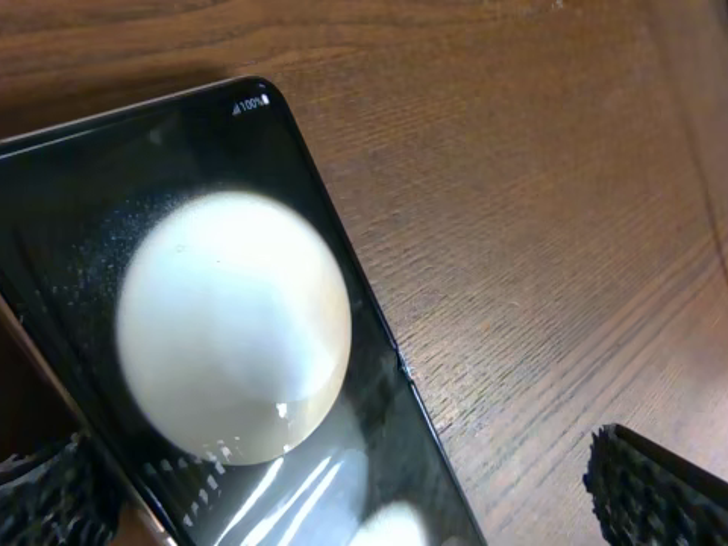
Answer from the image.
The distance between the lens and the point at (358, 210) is 140 mm.
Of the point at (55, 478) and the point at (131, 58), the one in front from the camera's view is the point at (55, 478).
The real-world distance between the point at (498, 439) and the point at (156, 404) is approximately 126 mm.
